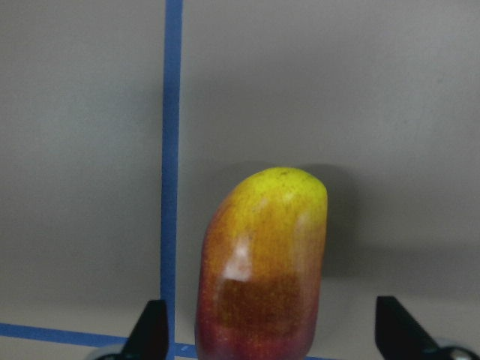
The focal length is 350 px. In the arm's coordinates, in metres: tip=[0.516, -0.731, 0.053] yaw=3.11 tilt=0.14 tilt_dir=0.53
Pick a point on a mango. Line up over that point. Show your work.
Mango: at (262, 250)
Going straight down, the gripper lands at: (268, 305)
Gap right in the image: about -0.002 m
Gap up in the image: about 0.028 m
Image right, in the arm's axes = (cos(yaw), sin(yaw)) = (cos(3.11), sin(3.11)) = (-1.000, 0.032)
Image up, in the arm's axes = (-sin(yaw), cos(yaw)) = (-0.032, -1.000)
Move = gap right * image right + gap up * image up = -0.002 * (-1.000, 0.032) + 0.028 * (-0.032, -1.000) = (0.001, -0.028) m
Target = tip + move = (0.516, -0.731) + (0.001, -0.028) = (0.517, -0.759) m
Length of the move = sqrt(0.001^2 + (-0.028)^2) = 0.028 m
Lined up before moving (within 0.02 m)? 0.028 >= 0.02, so no
